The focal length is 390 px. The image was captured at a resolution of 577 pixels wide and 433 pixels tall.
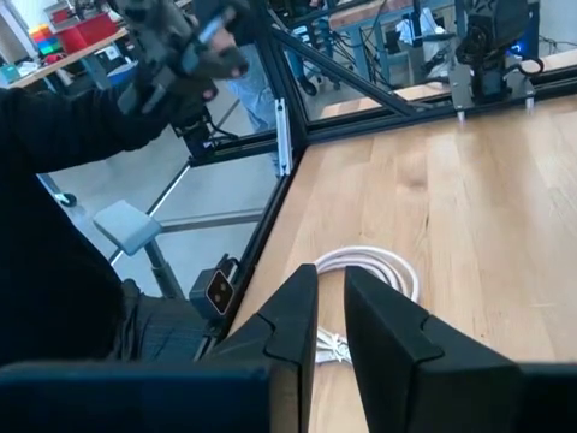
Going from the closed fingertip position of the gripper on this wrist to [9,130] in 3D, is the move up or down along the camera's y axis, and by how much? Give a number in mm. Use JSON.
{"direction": "up", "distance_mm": 131}

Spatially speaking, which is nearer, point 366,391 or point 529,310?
point 366,391

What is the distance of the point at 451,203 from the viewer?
515 mm

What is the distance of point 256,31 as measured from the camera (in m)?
0.694

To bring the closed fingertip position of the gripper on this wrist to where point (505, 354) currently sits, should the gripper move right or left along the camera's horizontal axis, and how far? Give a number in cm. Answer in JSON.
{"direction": "right", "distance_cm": 17.7}

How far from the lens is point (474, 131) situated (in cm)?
63.4

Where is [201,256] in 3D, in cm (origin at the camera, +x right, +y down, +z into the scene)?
(-46.8, 21.6, 211.5)

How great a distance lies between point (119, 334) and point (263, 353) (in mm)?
631

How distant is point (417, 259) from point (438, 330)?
0.410 m

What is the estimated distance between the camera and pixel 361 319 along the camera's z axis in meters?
0.088

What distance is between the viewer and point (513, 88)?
2.144ft

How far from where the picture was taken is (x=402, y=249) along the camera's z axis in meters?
0.480

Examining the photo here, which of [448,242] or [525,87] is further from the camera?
[525,87]

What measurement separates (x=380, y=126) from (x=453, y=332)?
2.373 ft

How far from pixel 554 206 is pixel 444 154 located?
0.198m

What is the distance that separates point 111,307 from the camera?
0.618m

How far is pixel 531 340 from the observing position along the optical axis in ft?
1.105

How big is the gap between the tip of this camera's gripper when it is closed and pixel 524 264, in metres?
0.376

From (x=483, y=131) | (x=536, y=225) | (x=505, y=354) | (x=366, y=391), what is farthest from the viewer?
(x=483, y=131)

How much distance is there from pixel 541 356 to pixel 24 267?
1.904ft

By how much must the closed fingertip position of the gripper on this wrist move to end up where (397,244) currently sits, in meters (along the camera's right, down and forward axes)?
(0.124, 0.018, 0.381)

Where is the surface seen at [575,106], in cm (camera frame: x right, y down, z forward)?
(44.7, -17.2, 59.3)

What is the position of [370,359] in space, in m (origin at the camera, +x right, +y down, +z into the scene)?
(0.017, 0.030, 0.082)

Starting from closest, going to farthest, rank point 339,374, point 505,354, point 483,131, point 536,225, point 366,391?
point 366,391 → point 505,354 → point 339,374 → point 536,225 → point 483,131

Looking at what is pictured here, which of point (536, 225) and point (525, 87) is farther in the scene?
point (525, 87)

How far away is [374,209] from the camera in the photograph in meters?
0.564

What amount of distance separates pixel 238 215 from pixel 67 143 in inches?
69.98
